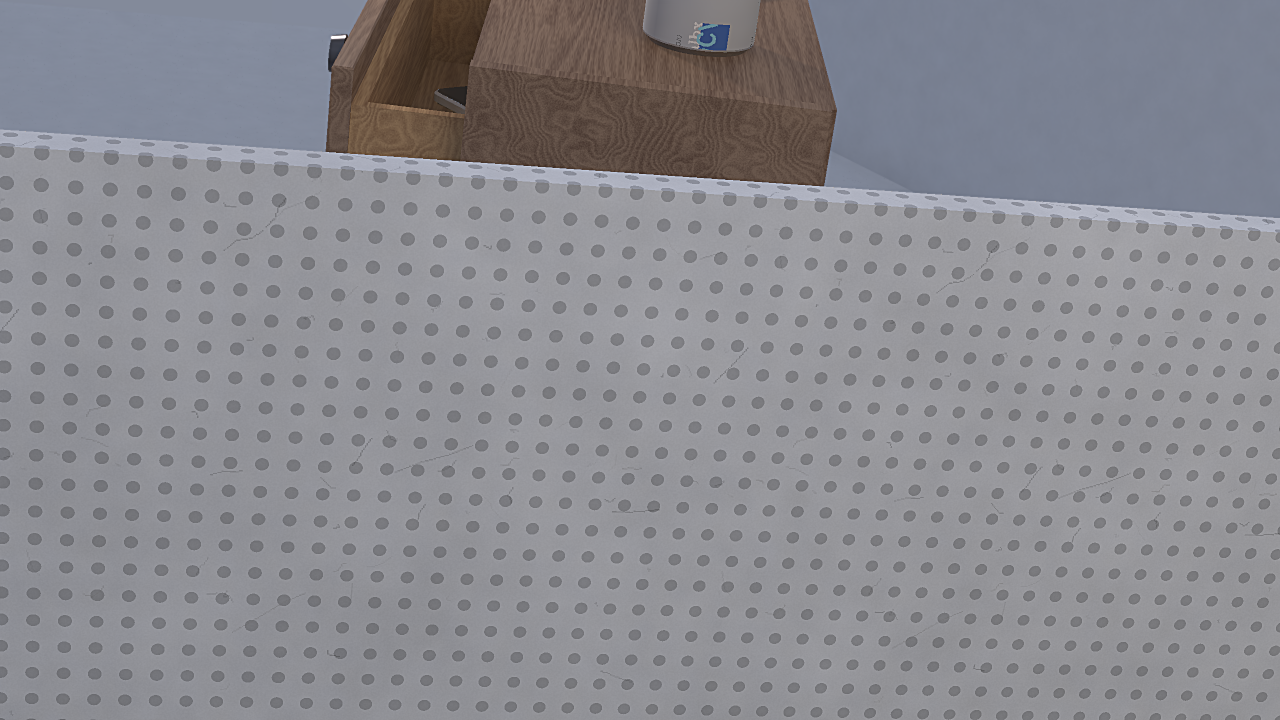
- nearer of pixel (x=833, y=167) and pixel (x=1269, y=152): pixel (x=1269, y=152)
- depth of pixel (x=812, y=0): 215 in
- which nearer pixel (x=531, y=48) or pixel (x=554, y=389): pixel (x=554, y=389)
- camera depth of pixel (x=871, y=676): 39 in
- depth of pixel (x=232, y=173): 33 in
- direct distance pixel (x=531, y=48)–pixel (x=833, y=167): 166 in
